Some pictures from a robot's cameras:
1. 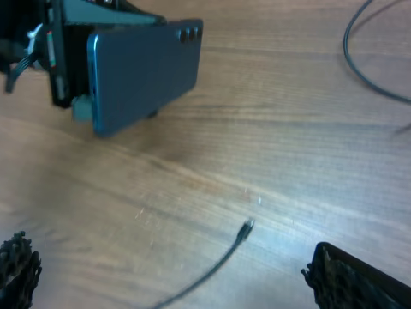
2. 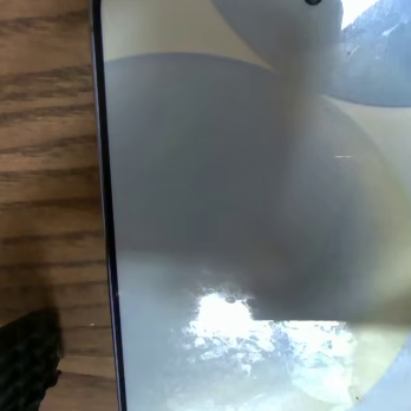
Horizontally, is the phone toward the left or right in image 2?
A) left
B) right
B
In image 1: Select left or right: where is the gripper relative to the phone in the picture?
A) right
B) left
A
